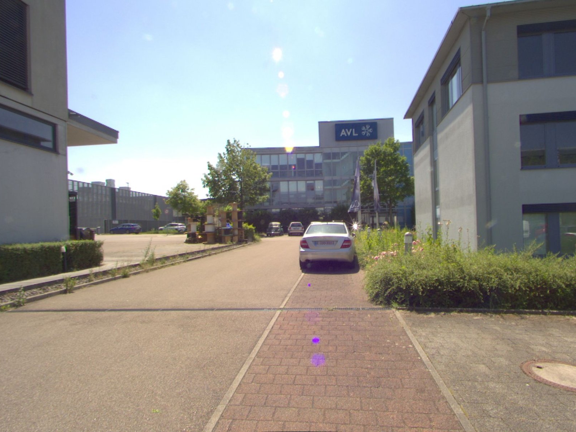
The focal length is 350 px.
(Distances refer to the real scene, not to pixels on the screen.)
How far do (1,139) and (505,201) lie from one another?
16242 mm

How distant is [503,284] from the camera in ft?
18.7

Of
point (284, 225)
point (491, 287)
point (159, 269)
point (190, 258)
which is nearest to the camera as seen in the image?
point (491, 287)

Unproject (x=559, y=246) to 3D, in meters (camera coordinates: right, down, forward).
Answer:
(9.95, 1.08, 12.63)

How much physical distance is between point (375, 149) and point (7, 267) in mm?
35541

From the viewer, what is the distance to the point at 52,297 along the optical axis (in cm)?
775

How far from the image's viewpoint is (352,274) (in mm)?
9987

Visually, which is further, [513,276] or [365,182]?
[365,182]

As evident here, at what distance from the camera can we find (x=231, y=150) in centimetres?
4027

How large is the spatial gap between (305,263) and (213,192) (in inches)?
1162

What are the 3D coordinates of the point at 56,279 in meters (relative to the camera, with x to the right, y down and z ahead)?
(-5.65, 1.51, 8.80)

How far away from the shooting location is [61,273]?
10.0 metres

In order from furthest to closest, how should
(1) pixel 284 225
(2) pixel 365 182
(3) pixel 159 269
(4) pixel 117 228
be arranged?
(4) pixel 117 228, (1) pixel 284 225, (2) pixel 365 182, (3) pixel 159 269

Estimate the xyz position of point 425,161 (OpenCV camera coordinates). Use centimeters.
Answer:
(870, -334, 2219)

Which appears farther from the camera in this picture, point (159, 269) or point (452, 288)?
point (159, 269)

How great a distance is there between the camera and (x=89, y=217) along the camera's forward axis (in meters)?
66.0

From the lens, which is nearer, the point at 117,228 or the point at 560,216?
the point at 560,216

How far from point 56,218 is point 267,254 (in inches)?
341

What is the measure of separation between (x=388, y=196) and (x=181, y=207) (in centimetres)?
2627

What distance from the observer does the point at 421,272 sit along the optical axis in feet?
19.7

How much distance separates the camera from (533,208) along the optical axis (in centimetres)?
1272

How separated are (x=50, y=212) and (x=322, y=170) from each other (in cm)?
3944

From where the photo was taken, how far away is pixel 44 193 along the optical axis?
11.3 m
